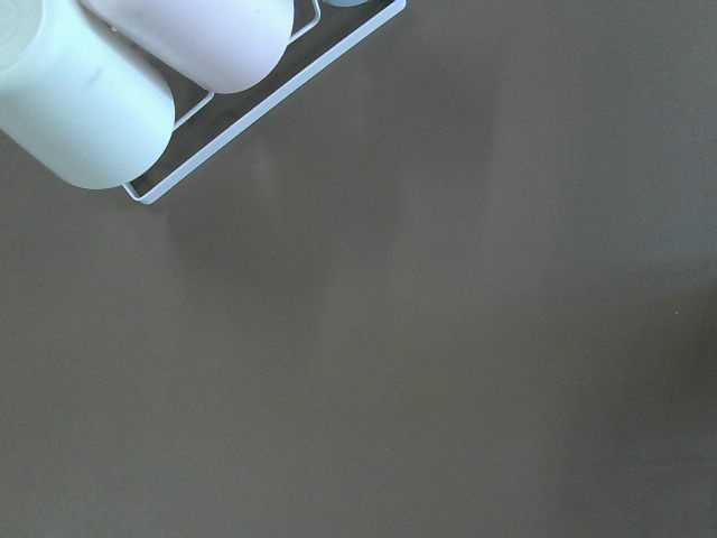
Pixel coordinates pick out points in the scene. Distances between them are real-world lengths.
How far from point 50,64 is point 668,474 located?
0.397 metres

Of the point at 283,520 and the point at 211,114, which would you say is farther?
the point at 211,114

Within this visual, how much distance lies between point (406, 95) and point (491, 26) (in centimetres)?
7.6

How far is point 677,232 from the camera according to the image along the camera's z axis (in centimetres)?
33.8

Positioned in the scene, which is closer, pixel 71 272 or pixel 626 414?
pixel 626 414

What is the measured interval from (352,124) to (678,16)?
0.763ft

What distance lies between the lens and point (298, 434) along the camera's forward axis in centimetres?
33.9

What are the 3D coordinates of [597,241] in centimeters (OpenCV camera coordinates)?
(15.6, -2.0, 34.0)

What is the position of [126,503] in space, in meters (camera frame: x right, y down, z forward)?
(-0.152, 0.152, 0.340)

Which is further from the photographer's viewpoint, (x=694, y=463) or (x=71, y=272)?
(x=71, y=272)

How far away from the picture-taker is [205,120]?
357mm

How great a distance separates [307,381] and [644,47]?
0.318 metres

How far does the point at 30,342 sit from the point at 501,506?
0.329 m

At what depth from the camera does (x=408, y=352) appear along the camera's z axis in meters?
0.340

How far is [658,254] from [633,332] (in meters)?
0.053

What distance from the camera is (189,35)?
0.233m

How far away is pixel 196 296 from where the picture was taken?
350 millimetres

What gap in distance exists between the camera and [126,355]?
349mm

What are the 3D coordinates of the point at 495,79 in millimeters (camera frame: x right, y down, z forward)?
(93, -131, 353)

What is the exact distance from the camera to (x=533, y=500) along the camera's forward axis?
0.328 meters

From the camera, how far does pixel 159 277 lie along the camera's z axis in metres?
0.352
